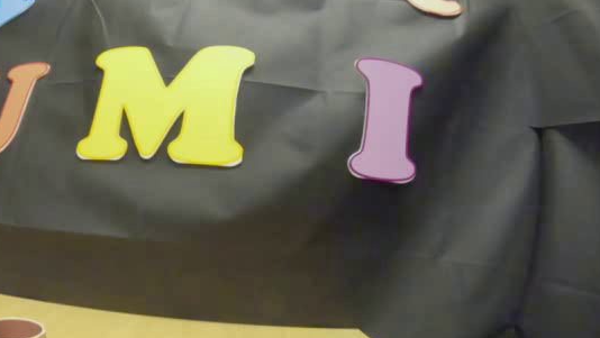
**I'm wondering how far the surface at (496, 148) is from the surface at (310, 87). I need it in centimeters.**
Approximately 46.9 centimeters

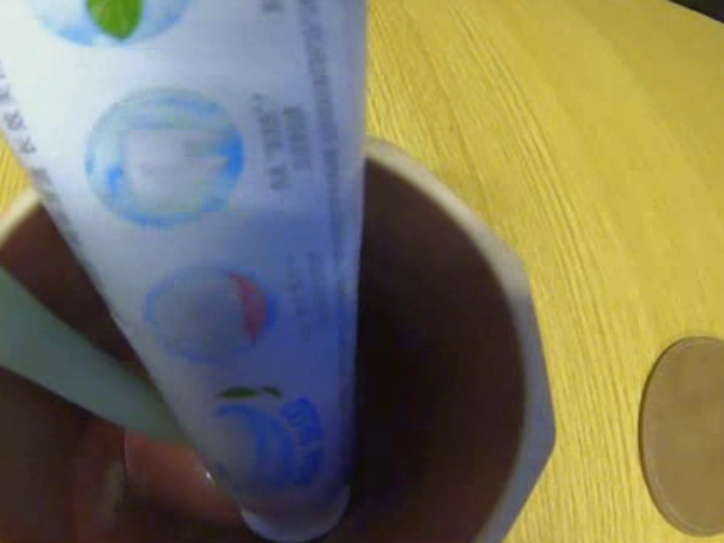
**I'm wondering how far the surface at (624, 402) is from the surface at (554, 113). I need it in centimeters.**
Approximately 18.0 centimeters

